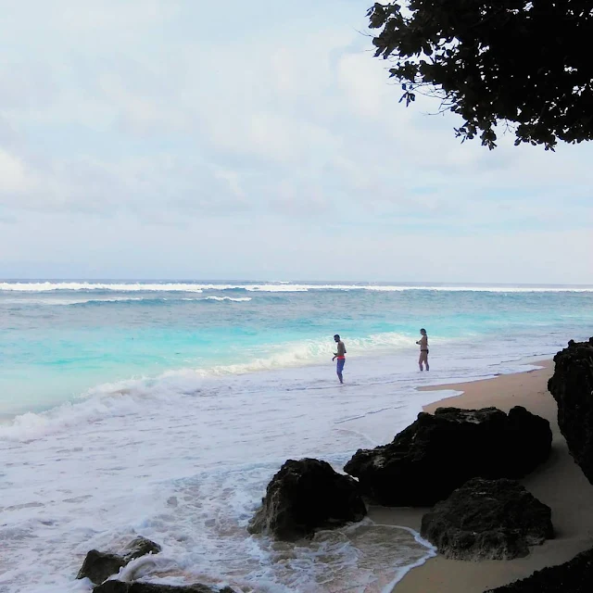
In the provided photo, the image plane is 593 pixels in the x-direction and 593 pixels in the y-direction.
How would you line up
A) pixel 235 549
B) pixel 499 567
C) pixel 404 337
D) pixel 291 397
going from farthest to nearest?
pixel 404 337 → pixel 291 397 → pixel 235 549 → pixel 499 567

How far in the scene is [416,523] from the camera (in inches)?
226

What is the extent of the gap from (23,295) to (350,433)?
2257 inches

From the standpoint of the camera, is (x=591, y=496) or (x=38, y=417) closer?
(x=591, y=496)

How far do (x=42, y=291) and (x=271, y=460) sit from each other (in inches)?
2668

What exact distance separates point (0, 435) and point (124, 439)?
2.29 m

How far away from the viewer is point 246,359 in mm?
20422

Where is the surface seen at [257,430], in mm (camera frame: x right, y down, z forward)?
(-705, 2398, 10172)

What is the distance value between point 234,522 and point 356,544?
1.40 metres

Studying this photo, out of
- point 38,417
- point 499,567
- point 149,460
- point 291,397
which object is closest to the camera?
point 499,567

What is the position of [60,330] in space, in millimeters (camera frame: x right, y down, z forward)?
(-11605, 1664, 27953)

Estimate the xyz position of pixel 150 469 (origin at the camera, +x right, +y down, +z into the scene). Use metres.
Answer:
(-2.05, 2.43, 7.97)

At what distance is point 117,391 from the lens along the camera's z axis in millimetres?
14289

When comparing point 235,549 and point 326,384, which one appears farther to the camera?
point 326,384

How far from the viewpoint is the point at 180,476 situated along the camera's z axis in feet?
24.8

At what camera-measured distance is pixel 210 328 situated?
3069cm

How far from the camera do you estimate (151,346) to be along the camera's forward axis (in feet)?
77.5

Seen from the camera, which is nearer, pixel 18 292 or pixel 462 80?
pixel 462 80

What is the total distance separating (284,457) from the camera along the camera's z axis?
8.44 metres

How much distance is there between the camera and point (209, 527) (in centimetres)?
588

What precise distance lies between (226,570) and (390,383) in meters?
11.2

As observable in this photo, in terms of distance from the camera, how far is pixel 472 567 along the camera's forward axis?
14.8 feet

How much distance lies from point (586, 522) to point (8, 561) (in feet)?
17.3
